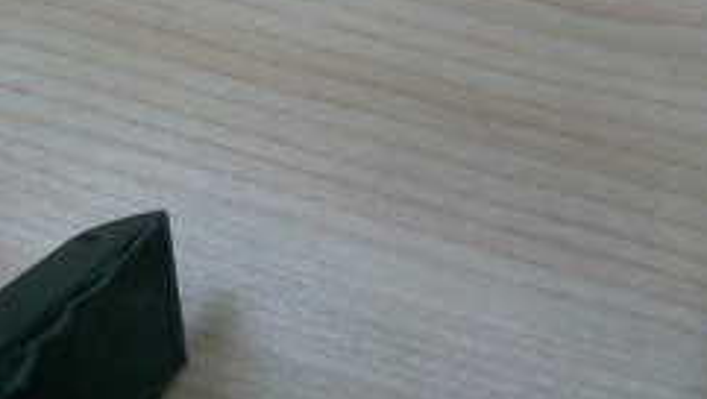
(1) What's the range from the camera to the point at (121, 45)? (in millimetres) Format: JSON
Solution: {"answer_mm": 126}
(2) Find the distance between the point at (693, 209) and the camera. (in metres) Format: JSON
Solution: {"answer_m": 0.099}
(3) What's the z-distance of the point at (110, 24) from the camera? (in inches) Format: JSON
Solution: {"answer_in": 5.1}
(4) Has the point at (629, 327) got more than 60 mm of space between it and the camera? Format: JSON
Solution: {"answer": true}
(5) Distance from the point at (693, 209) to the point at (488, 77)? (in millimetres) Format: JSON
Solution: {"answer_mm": 42}
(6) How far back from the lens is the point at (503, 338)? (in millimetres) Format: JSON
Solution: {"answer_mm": 94}
